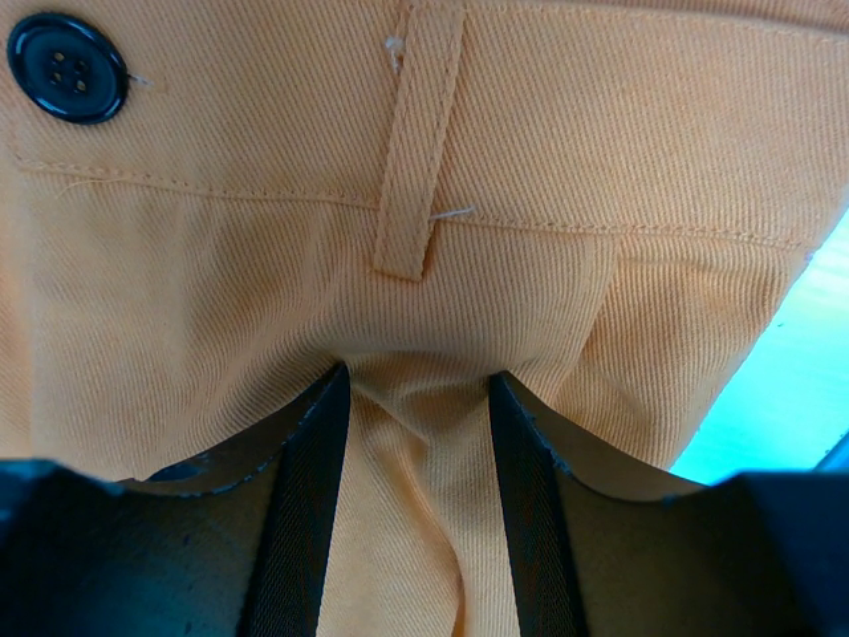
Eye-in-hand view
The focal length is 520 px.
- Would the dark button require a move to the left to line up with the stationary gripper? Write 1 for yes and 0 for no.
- 0
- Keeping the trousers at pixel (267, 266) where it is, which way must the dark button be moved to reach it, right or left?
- right
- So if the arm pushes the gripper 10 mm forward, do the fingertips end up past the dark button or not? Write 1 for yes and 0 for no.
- 0
